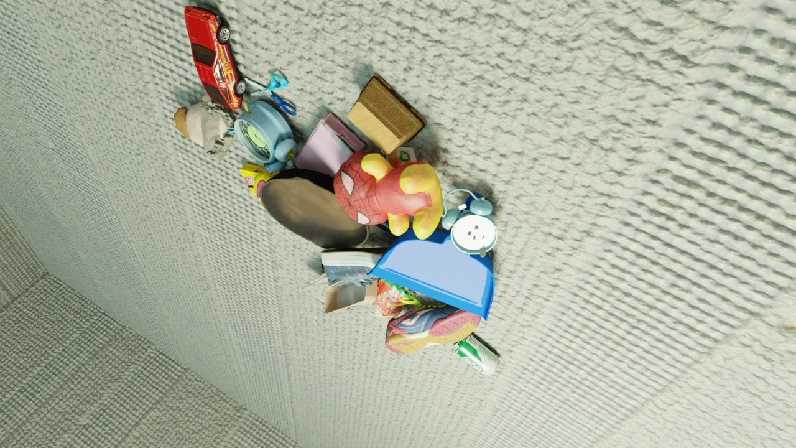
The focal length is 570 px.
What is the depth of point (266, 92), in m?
1.051
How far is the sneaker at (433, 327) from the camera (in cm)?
123.3
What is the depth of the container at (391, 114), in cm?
89.8
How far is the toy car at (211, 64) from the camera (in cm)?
103.6
